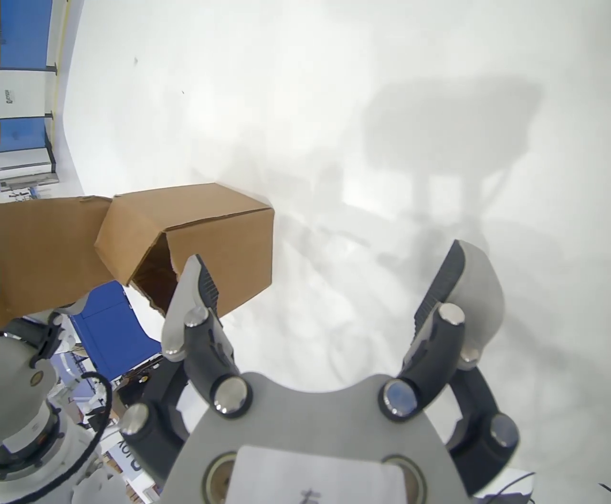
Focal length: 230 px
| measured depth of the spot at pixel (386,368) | 16.1cm |
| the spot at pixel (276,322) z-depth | 22.1cm |
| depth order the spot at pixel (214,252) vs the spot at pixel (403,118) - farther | the spot at pixel (214,252) |
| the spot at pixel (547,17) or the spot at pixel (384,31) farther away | the spot at pixel (384,31) |
